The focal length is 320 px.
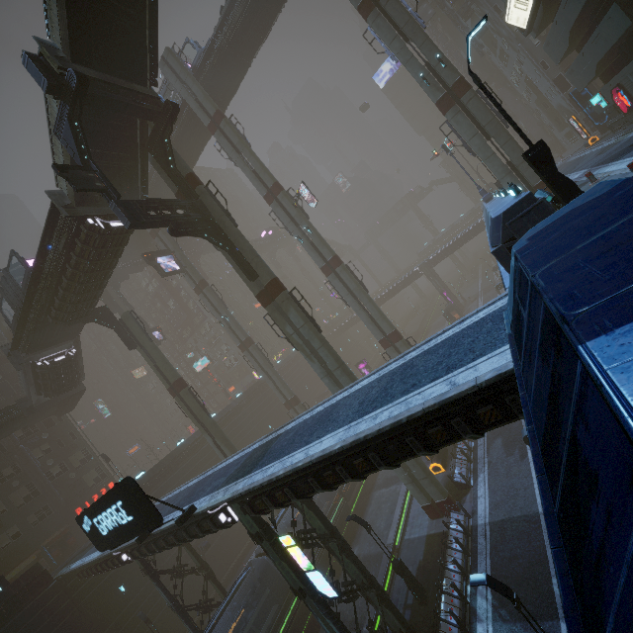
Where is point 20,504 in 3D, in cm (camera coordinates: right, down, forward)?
(-3311, 2106, 3538)

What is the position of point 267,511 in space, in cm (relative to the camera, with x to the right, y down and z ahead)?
(-197, 786, 1273)

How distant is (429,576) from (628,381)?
22743mm

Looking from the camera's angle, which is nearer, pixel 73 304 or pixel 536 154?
pixel 536 154

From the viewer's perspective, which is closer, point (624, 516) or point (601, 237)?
point (624, 516)

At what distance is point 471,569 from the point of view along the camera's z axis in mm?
16547

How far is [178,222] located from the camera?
18641 millimetres

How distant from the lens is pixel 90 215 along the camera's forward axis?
19.2m

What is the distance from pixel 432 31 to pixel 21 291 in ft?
243

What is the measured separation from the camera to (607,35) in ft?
63.6

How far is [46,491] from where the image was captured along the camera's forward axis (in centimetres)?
3694

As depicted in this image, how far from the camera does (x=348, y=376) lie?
20.5 meters

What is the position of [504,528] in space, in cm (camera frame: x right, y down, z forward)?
(1024, 1153, 1720)

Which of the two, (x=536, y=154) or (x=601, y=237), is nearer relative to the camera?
(x=601, y=237)

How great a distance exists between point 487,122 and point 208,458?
44585 mm

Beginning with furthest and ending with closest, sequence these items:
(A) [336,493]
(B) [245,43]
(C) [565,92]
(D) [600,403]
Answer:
(C) [565,92], (B) [245,43], (A) [336,493], (D) [600,403]

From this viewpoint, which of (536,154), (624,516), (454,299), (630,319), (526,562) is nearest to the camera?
(624,516)

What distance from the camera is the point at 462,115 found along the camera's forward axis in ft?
73.0

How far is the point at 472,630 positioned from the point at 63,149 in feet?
104

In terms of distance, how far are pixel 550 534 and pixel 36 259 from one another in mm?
28070

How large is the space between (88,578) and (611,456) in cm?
4000

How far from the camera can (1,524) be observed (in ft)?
106

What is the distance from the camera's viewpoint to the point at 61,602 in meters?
26.1
